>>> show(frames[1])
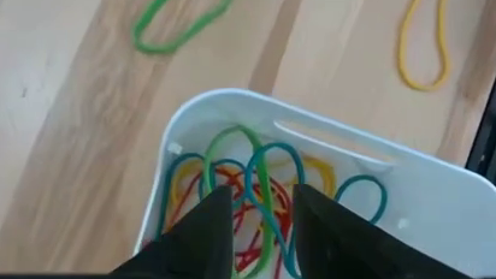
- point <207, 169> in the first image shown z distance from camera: 20.4 cm
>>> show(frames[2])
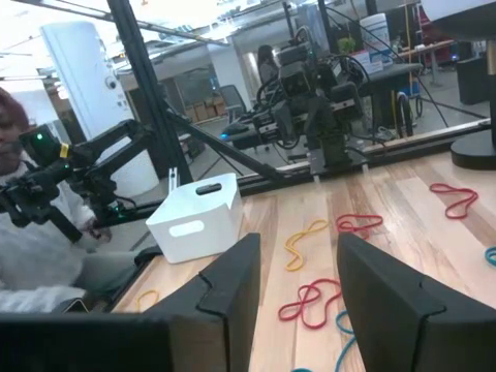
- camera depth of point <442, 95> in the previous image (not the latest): 24.0 cm
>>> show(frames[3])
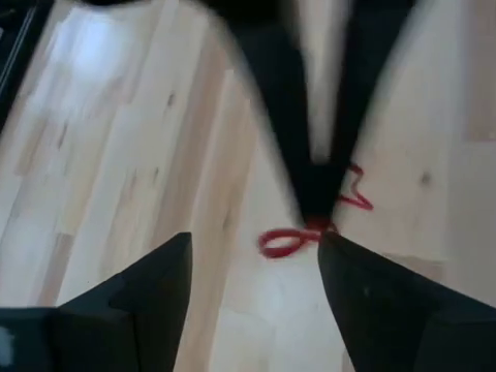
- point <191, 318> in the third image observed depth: 24.4 cm
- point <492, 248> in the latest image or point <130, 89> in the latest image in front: Point <492, 248> in the latest image
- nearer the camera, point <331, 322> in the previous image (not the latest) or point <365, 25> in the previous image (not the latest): Point <331, 322> in the previous image (not the latest)
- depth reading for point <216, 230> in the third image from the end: 7.7 cm
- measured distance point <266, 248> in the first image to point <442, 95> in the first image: 14.1 cm
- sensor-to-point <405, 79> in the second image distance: 120.7 cm
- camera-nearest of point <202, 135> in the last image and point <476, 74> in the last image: Point <476, 74> in the last image
